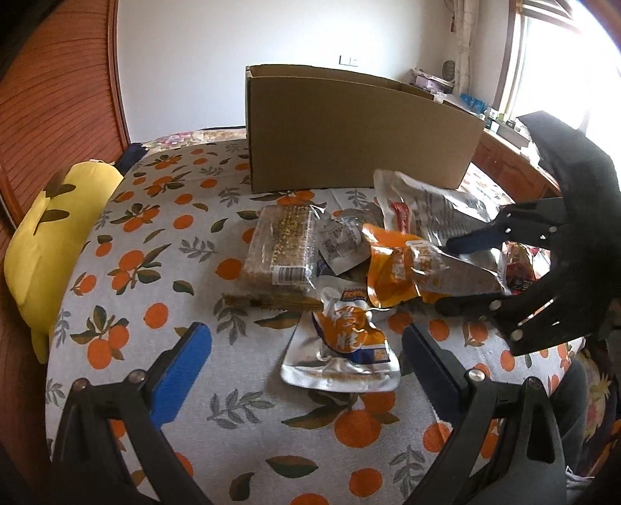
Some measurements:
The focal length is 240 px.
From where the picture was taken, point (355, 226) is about 0.191 m away.
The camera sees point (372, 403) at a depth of 0.117 m.
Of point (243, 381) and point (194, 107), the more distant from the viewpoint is point (194, 107).
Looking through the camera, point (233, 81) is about 1.402 m away.
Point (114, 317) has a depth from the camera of 0.131 m.
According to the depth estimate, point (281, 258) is 0.152 m from the camera.
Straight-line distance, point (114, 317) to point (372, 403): 0.188 m.
